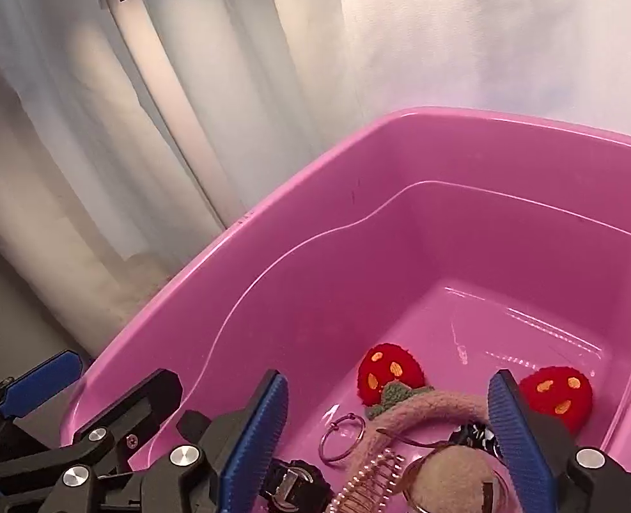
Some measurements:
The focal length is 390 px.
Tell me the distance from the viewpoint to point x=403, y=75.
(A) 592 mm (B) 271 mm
(B) 271 mm
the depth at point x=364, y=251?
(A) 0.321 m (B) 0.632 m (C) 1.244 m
(A) 0.321 m
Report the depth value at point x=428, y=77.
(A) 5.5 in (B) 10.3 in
(B) 10.3 in
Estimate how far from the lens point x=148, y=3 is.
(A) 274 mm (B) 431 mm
(A) 274 mm
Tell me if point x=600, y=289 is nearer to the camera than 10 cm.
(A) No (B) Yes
(A) No
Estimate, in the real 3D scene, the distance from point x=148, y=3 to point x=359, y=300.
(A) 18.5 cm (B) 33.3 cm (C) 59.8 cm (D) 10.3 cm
(B) 33.3 cm
